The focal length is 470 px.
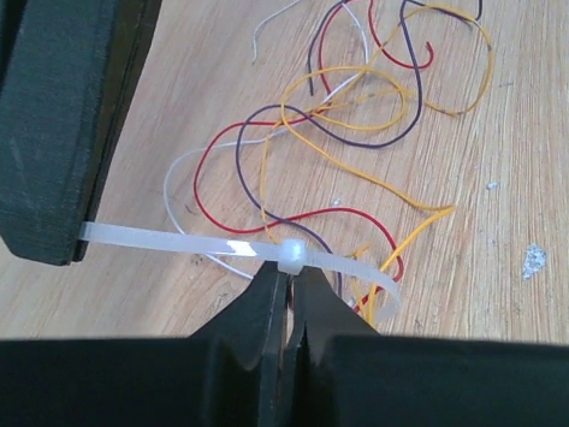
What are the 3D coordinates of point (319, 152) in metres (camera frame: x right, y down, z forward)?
(0.022, -0.039, 0.302)

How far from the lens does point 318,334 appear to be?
0.271ft

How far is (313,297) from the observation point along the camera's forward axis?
10.3 cm

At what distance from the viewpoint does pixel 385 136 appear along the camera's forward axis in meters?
0.29

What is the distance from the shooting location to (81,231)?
0.11 m

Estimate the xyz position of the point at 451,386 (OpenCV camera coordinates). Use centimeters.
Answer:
(1.1, 1.2, 3.2)

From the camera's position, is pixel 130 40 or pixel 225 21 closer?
pixel 130 40

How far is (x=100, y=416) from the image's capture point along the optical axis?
0.03 meters

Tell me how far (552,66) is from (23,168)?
27.6cm

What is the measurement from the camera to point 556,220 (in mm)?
213

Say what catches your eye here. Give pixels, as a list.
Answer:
- white zip tie [181,241]
- wires [367,105]

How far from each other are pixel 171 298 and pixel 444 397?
265 mm

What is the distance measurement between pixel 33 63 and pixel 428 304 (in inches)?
7.14

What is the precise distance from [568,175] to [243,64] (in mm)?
269

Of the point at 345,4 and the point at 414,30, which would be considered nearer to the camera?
the point at 414,30

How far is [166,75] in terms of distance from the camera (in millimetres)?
446

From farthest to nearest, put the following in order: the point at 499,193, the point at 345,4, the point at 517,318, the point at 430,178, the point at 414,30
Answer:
the point at 345,4 → the point at 414,30 → the point at 430,178 → the point at 499,193 → the point at 517,318

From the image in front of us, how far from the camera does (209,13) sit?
48.6 cm
